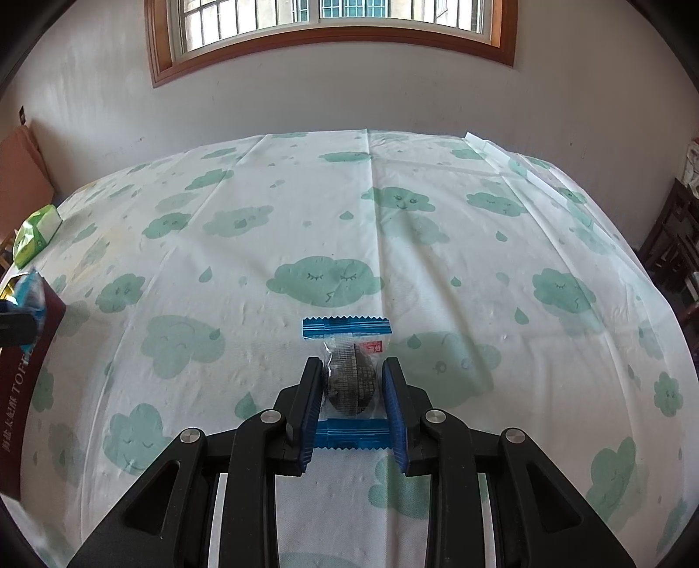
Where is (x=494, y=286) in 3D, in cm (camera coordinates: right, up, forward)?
(9.8, 0.6, 16.5)

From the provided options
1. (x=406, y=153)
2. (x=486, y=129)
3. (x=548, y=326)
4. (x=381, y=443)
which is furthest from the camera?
(x=486, y=129)

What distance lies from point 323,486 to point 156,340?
13.4cm

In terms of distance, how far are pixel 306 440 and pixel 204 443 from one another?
3.3cm

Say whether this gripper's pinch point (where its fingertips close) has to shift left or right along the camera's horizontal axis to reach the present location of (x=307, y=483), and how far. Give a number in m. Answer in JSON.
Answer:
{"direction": "left", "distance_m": 0.020}

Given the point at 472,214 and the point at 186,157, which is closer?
the point at 472,214

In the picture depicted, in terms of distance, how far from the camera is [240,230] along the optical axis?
21.0cm

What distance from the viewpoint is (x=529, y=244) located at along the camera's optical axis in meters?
0.197

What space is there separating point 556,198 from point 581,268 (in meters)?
0.122

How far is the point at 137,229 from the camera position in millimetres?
230

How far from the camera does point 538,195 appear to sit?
262mm

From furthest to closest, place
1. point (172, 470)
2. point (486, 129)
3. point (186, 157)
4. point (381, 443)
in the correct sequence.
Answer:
1. point (486, 129)
2. point (186, 157)
3. point (381, 443)
4. point (172, 470)

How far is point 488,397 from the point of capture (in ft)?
0.385

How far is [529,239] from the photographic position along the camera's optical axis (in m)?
0.202

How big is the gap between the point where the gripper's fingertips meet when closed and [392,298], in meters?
0.052

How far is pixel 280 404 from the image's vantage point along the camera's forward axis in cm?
8.7

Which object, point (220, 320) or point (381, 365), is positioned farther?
point (220, 320)

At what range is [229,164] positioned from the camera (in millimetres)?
317

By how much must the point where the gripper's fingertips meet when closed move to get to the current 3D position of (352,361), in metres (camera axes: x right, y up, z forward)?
(0.000, 0.009, -0.016)

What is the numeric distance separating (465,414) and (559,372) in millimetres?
72

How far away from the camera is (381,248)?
19.0cm

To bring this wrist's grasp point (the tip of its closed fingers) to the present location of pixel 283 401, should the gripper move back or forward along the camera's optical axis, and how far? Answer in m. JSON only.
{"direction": "back", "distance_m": 0.040}

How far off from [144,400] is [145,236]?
0.620 ft

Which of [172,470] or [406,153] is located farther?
[406,153]

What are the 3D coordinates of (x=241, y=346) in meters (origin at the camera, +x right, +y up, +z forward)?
(-0.060, -0.028, 0.139)

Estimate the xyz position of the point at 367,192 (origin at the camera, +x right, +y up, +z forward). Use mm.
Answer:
(16, 99, 243)

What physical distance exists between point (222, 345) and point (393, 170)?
0.825 feet
